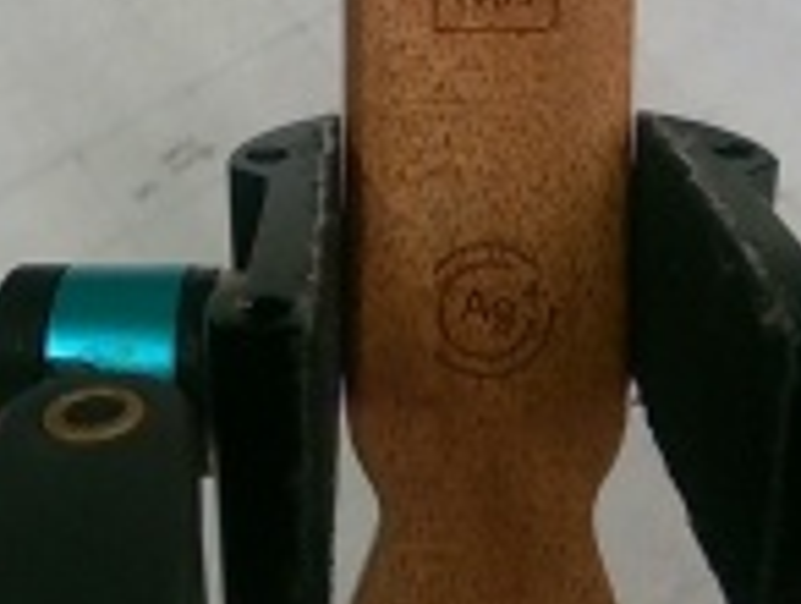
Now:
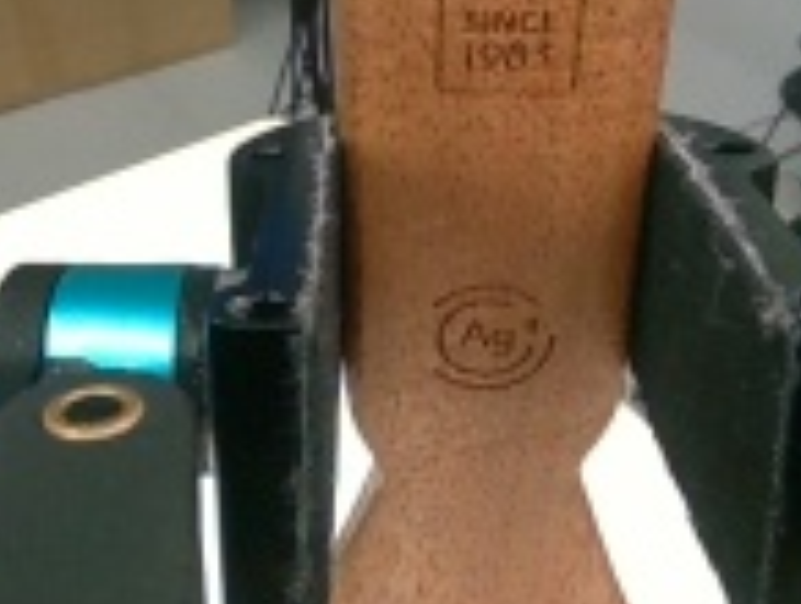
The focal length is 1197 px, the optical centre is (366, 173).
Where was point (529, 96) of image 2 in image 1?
moved
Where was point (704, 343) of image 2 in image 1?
on the gripper
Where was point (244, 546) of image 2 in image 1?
on the gripper
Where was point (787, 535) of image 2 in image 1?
on the gripper
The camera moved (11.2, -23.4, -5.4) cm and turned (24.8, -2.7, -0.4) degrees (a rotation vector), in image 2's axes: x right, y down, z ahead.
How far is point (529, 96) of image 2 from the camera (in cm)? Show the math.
Same point in image 1: it moved, so can't triangulate
Estimated depth: about 9.0 cm
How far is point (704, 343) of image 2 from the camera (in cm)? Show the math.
Same point in image 1: it moves with the camera, so can't triangulate
Estimated depth: about 8.4 cm
